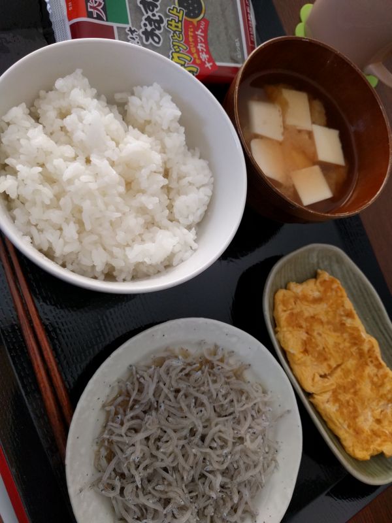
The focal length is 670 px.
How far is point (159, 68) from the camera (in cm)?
40.8
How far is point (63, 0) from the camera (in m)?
0.42
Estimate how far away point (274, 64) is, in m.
0.47
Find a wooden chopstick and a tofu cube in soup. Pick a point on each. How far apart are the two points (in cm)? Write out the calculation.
Wooden chopstick: at (42, 337), depth ≈ 40.4 cm
Tofu cube in soup: at (269, 157), depth ≈ 46.9 cm
Gap across the image ≈ 18.7 cm
Depth gap = 46.9 - 40.4 = 6.5 cm
Straight-line distance = sqrt(gap across the image^2 + depth gap^2) = sqrt(18.7^2 + 6.5^2) = 19.8 cm
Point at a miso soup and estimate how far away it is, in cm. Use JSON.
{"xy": [298, 140], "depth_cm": 48.4}
